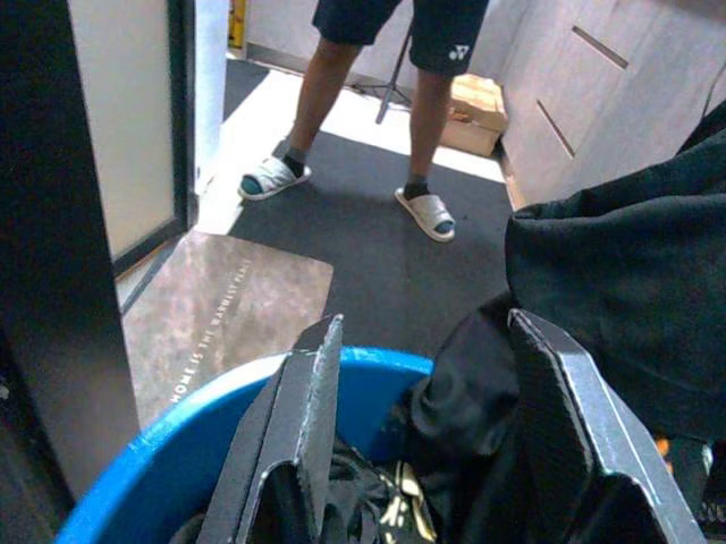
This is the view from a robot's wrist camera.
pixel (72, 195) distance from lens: 0.244 metres
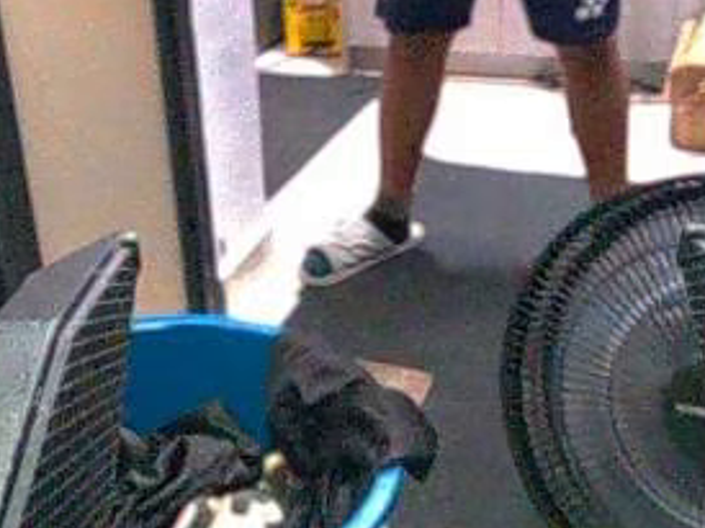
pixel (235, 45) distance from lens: 1.590 metres
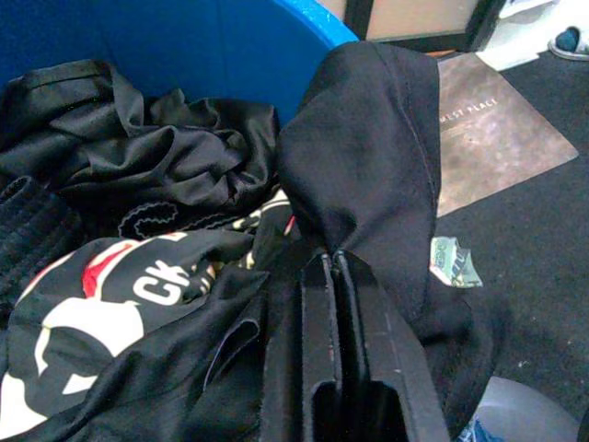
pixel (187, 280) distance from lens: 0.190 metres
